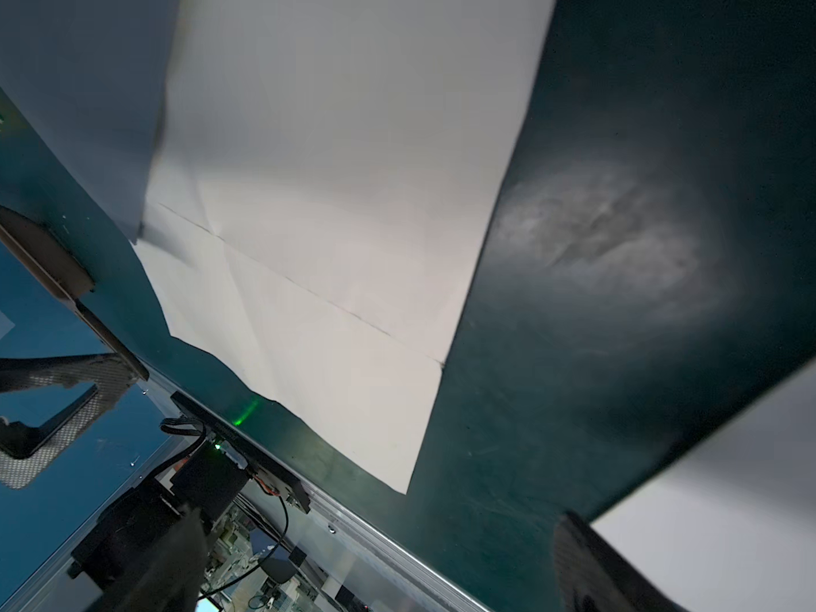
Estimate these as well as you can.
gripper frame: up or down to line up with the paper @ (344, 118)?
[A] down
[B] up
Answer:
[B] up
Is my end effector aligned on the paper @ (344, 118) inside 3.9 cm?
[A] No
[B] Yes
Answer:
[A] No
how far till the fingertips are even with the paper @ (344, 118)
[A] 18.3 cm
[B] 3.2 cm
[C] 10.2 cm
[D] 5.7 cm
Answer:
[B] 3.2 cm
